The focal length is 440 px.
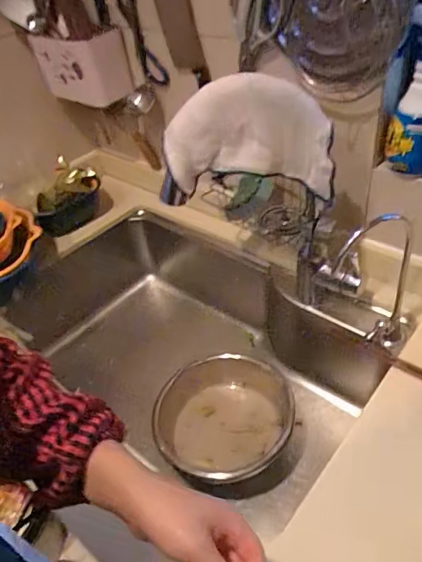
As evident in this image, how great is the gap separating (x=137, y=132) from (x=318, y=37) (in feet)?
1.648

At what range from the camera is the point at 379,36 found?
529 mm

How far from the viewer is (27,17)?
33.58 inches

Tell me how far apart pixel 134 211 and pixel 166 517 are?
2.623ft

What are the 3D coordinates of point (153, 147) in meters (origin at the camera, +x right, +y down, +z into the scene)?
(-0.126, -0.296, 0.989)

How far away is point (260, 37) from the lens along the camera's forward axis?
645mm

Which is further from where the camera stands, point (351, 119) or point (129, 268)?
point (129, 268)

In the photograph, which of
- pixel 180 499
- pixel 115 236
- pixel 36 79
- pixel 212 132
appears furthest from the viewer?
pixel 115 236

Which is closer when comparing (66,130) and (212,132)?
(212,132)

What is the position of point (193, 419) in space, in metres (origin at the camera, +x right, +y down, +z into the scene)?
(-0.032, 0.254, 0.817)

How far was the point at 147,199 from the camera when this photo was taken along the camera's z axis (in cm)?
110.1

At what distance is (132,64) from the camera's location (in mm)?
885

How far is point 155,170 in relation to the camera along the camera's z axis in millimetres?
1044

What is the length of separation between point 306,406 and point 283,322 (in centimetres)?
16.9

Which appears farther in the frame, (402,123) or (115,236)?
(115,236)

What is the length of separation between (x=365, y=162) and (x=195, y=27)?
365 mm

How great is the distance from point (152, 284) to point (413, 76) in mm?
734

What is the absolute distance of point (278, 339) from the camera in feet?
2.866

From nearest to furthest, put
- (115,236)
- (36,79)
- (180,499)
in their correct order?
1. (180,499)
2. (36,79)
3. (115,236)

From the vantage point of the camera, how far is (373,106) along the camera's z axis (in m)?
0.600

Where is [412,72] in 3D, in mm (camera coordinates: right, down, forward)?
(254, -262, 546)

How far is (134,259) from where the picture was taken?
1.104 m

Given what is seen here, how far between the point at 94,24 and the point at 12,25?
0.492ft
